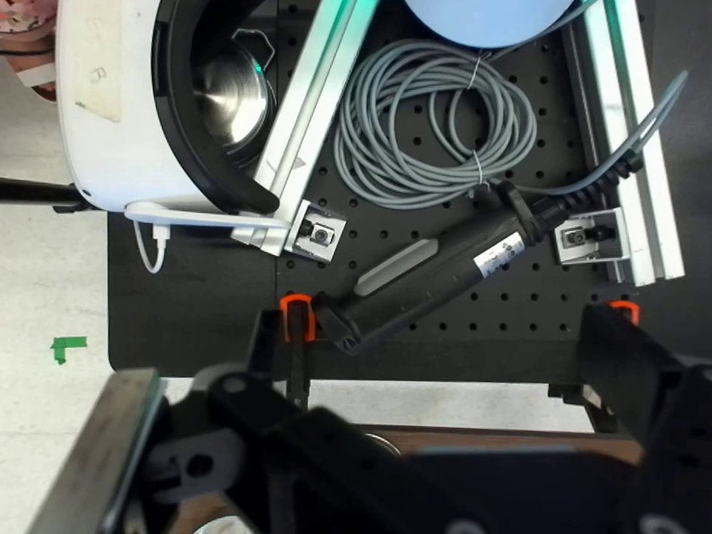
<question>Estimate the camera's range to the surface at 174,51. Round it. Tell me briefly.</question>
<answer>The range from the camera to the surface at 174,51 is 30 cm.</answer>
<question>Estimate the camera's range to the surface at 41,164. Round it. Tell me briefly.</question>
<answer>The range from the camera to the surface at 41,164 is 117 cm.</answer>
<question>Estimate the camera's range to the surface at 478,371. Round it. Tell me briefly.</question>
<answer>The range from the camera to the surface at 478,371 is 49 cm.</answer>
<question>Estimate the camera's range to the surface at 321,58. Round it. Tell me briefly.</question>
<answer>The range from the camera to the surface at 321,58 is 43 cm.</answer>
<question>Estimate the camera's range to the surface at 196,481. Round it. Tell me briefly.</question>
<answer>The range from the camera to the surface at 196,481 is 10 cm.</answer>
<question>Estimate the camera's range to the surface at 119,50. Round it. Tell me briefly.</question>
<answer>The range from the camera to the surface at 119,50 is 31 cm.</answer>
